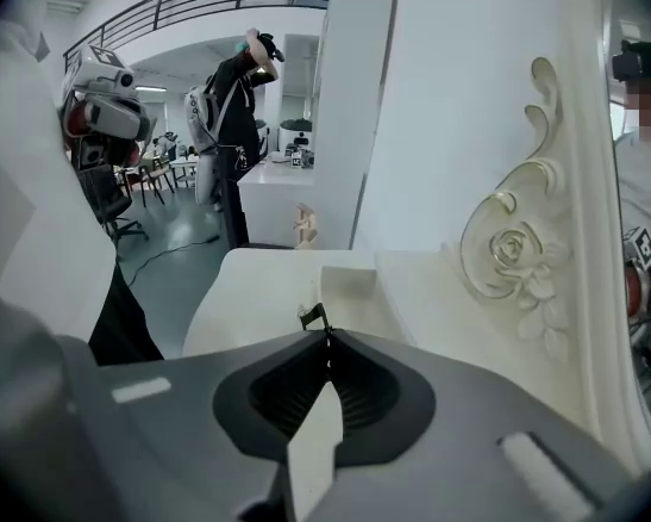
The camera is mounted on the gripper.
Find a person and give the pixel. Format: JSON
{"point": [231, 124]}
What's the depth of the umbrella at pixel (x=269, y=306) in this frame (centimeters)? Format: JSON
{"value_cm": null}
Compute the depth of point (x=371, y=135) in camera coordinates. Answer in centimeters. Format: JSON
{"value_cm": 72.8}
